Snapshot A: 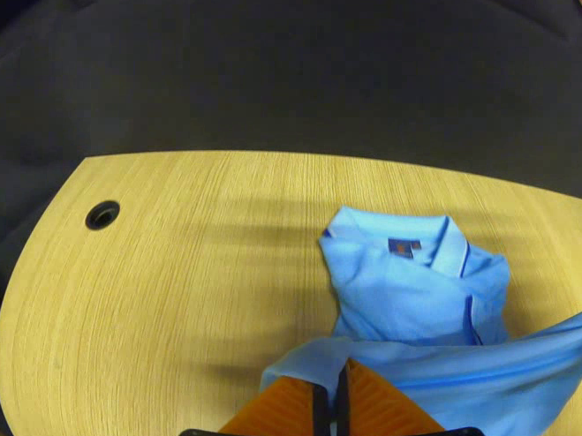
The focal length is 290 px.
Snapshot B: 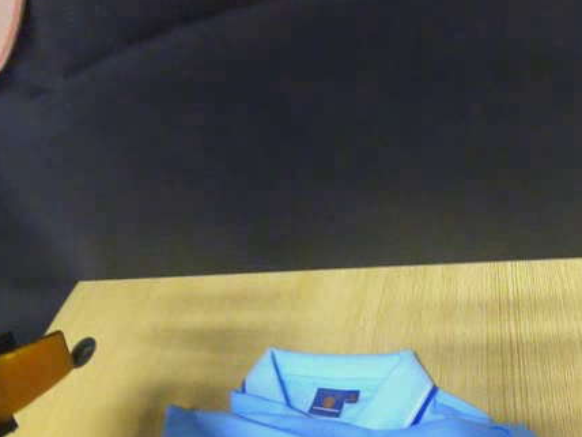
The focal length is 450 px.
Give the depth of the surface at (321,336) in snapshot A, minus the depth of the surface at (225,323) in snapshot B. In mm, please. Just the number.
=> -253
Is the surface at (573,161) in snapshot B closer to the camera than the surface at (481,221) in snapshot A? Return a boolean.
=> True
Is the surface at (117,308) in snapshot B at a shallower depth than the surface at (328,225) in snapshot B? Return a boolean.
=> False
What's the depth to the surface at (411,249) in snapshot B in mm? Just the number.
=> 424
